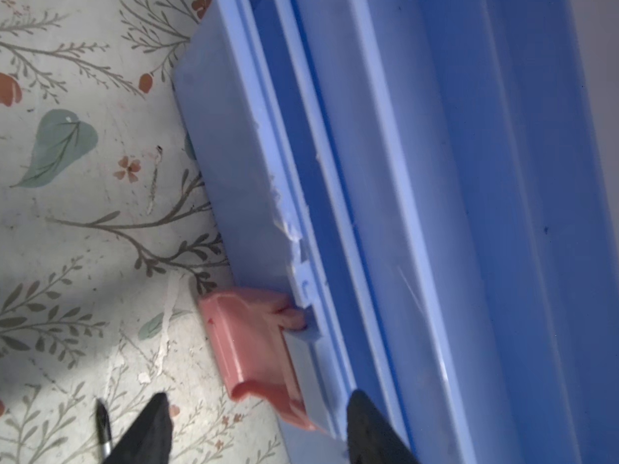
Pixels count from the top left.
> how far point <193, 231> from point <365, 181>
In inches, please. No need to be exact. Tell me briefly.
The segment joining point <193, 231> and point <365, 181> has a length of 4 in.
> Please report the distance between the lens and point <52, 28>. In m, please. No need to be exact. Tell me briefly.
Relative to the camera, point <52, 28> sits at a depth of 0.11 m.
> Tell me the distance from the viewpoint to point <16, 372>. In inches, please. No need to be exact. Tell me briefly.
Point <16, 372> appears at a camera distance of 4 in.
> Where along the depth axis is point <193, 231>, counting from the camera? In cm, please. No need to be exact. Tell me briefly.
From the viewpoint of this photo, point <193, 231> is 15 cm away.
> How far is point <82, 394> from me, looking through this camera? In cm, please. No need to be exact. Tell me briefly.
Relative to the camera, point <82, 394> sits at a depth of 12 cm.
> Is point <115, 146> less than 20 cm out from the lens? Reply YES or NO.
YES
